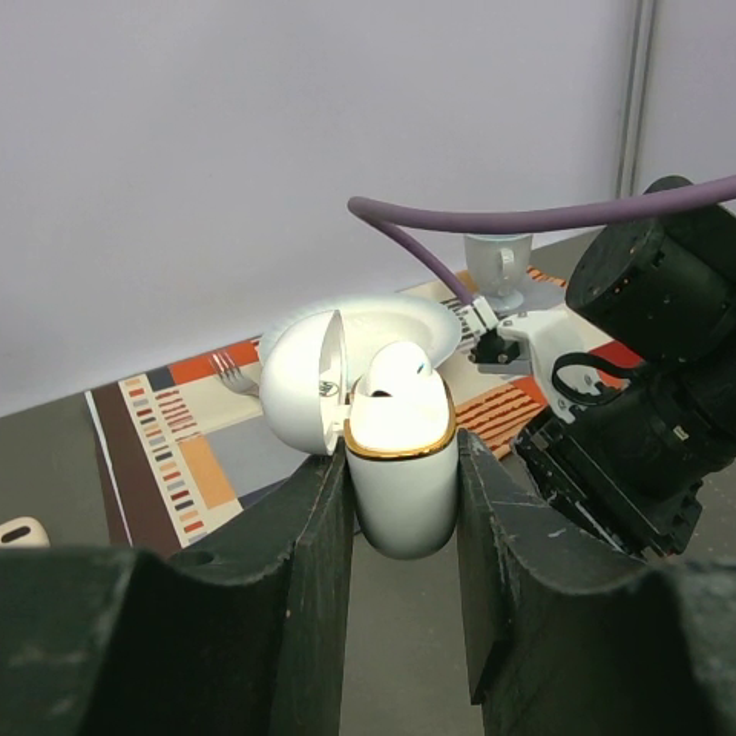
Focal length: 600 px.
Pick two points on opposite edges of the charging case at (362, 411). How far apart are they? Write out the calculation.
Actual size ≈ 5.4 cm
Endpoints: (290, 329), (455, 517)
Apparent size = √((455 - 290)² + (517 - 329)²) = 250 px
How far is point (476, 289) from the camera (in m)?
0.760
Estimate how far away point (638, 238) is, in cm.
23.6
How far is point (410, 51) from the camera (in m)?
0.709
